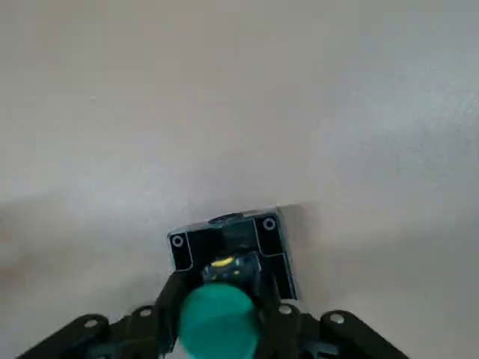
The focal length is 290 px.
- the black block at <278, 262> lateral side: Right.
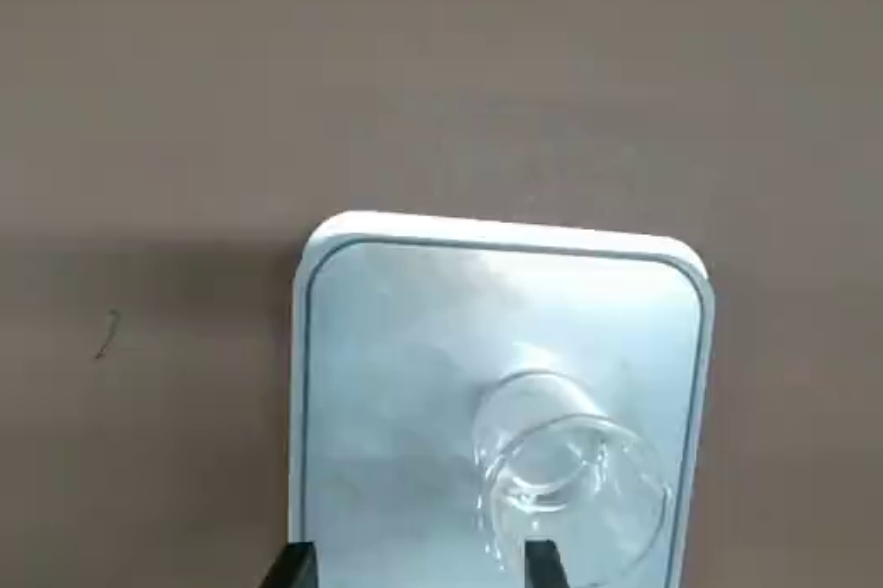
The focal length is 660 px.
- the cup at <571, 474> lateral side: Right.
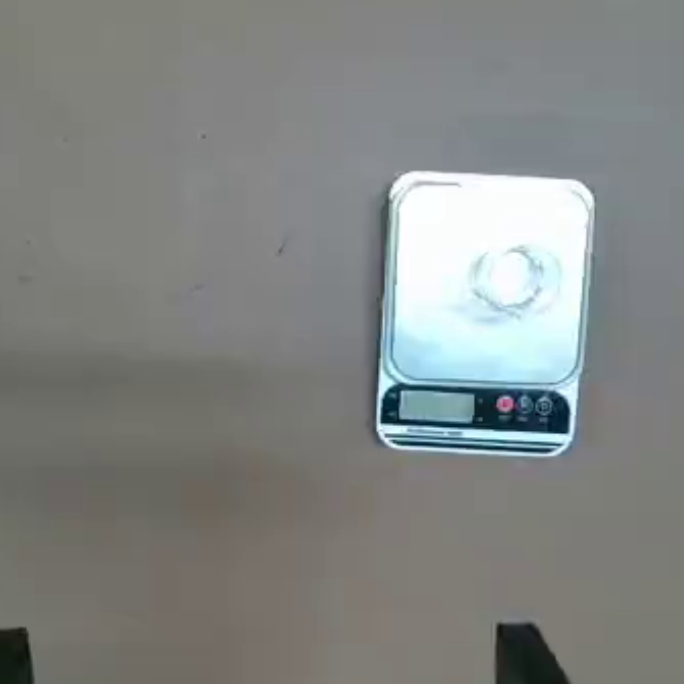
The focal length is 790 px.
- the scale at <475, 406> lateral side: Right.
